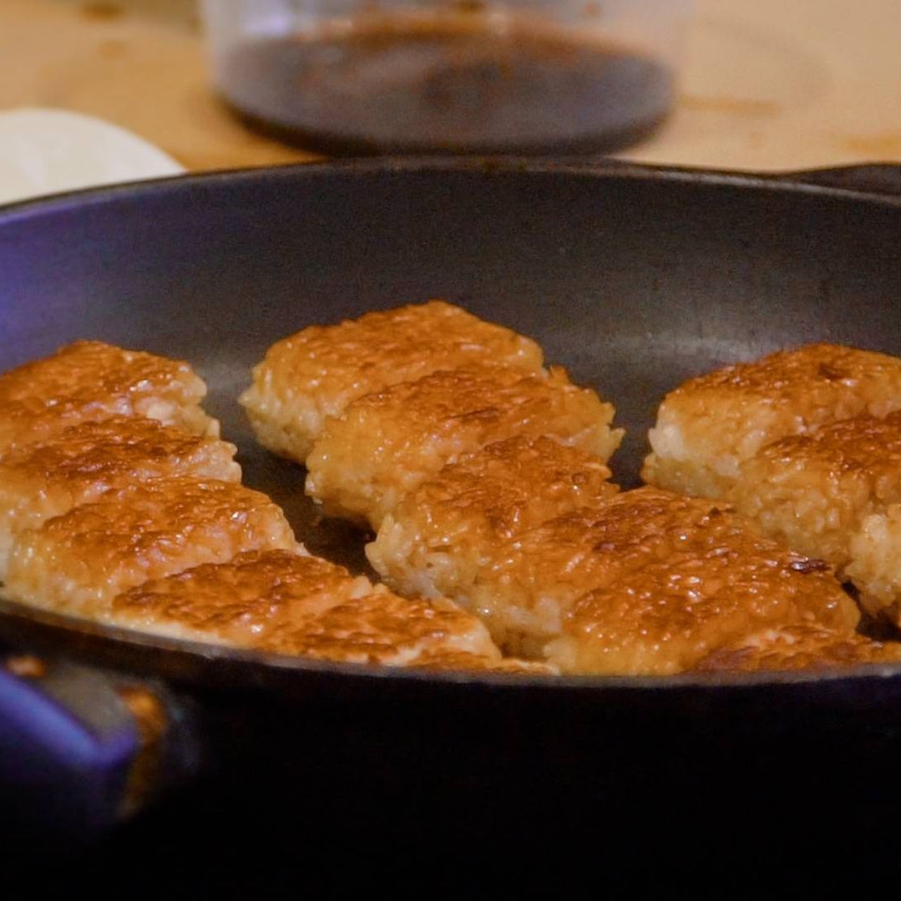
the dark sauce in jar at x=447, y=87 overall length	10.3 cm
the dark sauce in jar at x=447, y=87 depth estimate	58.0 cm
